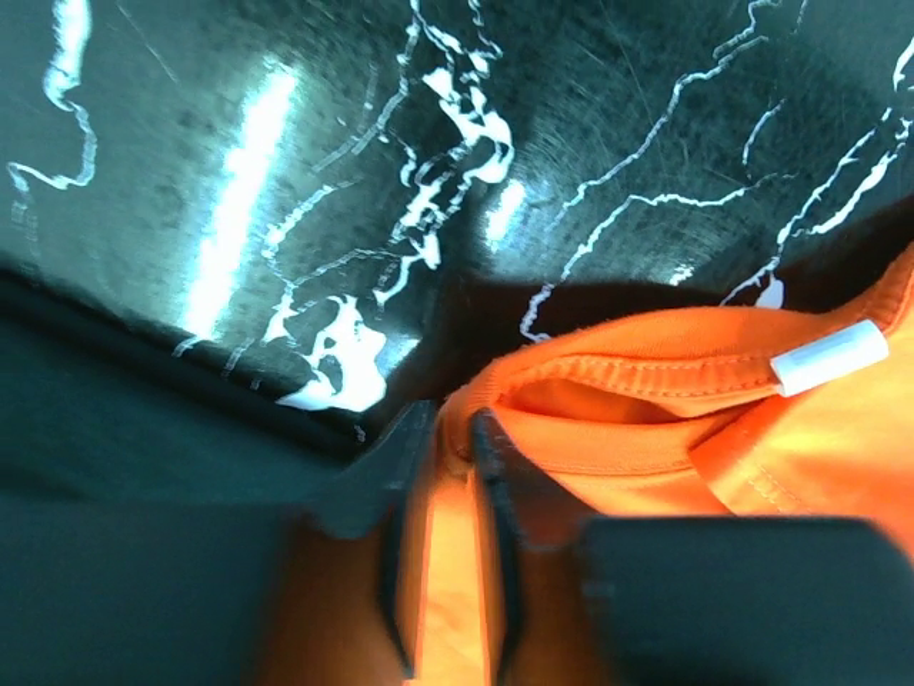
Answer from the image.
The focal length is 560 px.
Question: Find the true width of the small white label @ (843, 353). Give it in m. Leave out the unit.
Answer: 0.012

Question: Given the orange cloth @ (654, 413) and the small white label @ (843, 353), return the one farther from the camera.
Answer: orange cloth

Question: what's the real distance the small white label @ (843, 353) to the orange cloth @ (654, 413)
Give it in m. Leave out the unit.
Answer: 0.056

